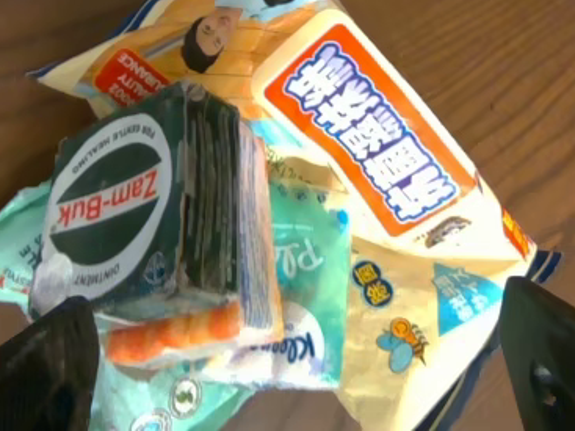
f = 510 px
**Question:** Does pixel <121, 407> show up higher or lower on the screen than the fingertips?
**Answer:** Lower.

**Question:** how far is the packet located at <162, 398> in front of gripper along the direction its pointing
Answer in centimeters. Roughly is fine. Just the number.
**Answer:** 5

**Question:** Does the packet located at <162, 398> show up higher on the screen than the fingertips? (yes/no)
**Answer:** No.

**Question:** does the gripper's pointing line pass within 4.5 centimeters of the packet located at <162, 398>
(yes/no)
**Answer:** No.

